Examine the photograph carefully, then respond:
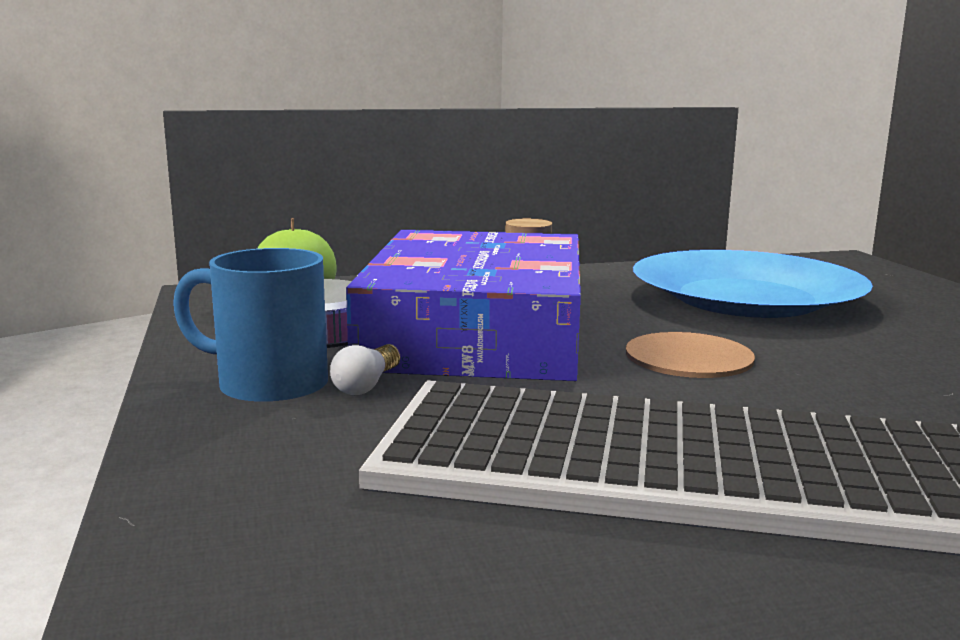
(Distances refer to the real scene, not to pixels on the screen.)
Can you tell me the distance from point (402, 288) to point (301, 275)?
0.245 feet

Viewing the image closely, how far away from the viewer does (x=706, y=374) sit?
62.0 cm

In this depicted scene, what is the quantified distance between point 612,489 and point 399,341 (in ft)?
0.755

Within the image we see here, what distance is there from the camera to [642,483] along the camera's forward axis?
1.435ft

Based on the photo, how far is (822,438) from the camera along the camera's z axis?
0.491 meters

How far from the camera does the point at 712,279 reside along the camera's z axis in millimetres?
876

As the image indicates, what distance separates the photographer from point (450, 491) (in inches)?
17.53

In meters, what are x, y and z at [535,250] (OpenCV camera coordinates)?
(0.045, -0.057, 0.724)

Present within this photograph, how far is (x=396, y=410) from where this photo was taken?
560 mm

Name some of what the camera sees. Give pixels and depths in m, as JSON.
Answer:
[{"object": "box", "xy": [472, 304], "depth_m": 0.603}, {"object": "plate", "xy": [751, 282], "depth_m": 0.866}]

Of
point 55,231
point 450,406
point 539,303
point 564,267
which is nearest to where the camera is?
point 450,406

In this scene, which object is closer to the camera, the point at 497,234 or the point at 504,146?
the point at 497,234

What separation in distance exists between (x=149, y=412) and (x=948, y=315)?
656 millimetres

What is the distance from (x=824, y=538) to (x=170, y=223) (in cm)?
388.3

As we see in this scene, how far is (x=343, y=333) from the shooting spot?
0.674 m

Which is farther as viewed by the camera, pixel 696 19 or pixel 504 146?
pixel 696 19

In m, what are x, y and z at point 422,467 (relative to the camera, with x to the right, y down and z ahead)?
(-0.029, 0.075, 0.452)

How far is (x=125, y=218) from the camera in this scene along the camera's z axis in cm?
381.9
